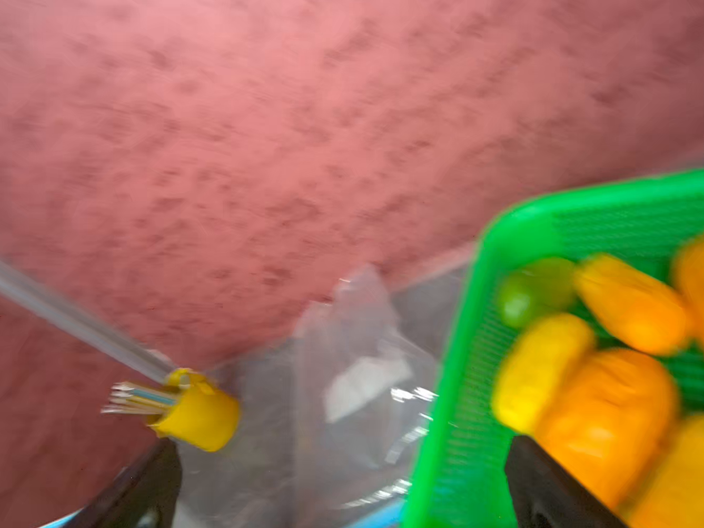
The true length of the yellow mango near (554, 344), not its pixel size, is 4.5 inches.
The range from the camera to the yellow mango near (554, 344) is 12.6 inches.
